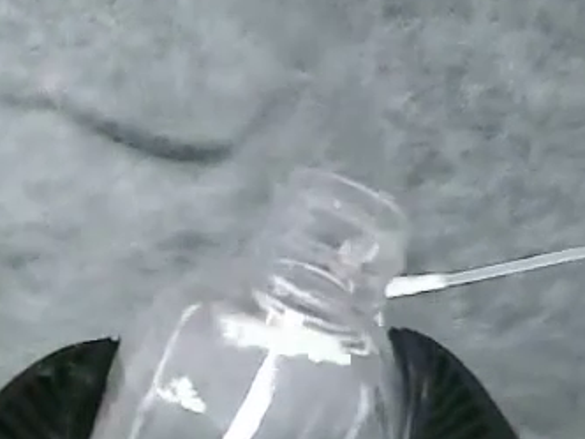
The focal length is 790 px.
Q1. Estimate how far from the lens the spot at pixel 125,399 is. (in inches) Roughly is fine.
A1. 5

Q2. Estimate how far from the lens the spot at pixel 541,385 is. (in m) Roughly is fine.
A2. 0.24

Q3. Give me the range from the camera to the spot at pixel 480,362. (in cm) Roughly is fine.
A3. 23

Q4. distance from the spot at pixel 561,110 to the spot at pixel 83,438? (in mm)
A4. 147

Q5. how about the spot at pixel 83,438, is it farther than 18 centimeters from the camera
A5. Nope

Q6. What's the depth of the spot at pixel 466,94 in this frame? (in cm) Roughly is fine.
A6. 20

